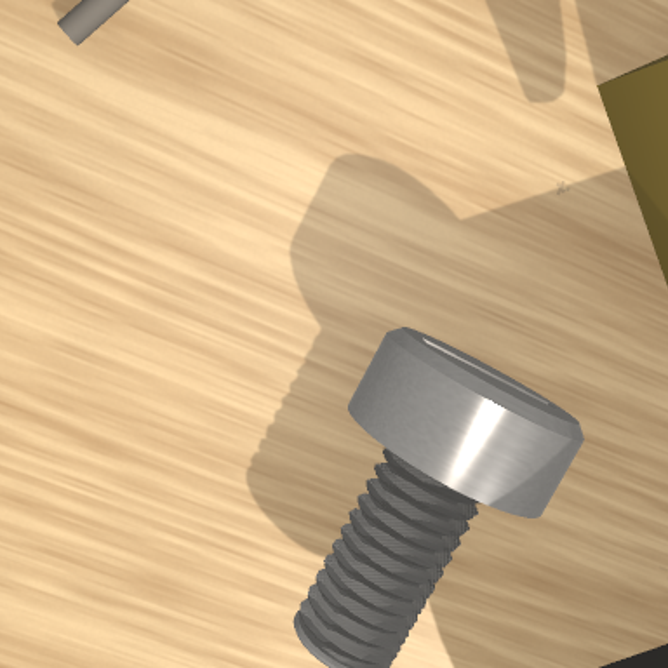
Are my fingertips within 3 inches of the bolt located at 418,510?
Yes.

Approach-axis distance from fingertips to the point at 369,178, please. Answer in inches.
2.6 inches.

